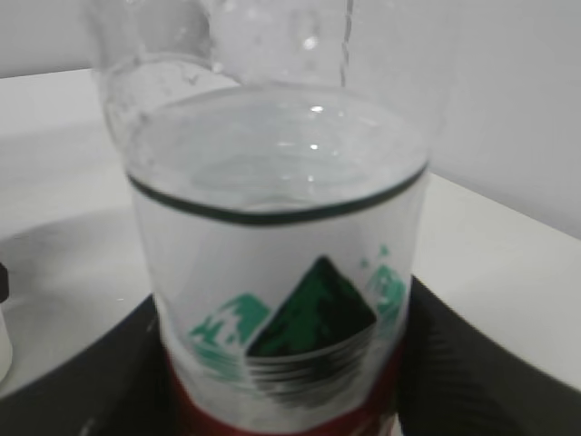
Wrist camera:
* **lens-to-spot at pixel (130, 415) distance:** 70 millimeters
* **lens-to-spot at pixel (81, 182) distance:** 352 millimeters
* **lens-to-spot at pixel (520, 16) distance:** 298 millimeters
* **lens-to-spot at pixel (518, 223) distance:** 300 millimeters
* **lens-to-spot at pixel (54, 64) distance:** 690 millimeters
